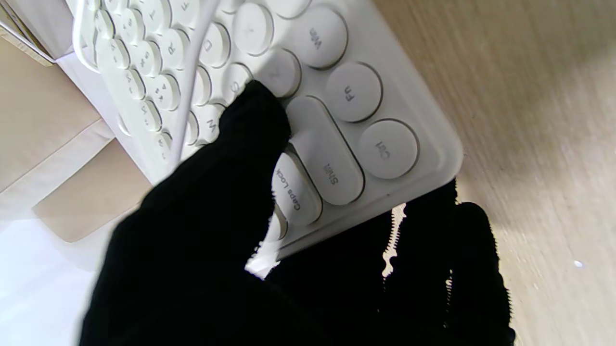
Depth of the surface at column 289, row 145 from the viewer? About 10.1 centimeters.
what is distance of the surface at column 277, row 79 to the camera About 9.9 centimeters.
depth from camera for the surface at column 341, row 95 About 8.9 centimeters.
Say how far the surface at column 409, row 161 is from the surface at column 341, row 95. About 3.2 centimeters.
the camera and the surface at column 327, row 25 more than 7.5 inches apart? Nope.
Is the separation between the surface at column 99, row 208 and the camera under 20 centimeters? Nope.
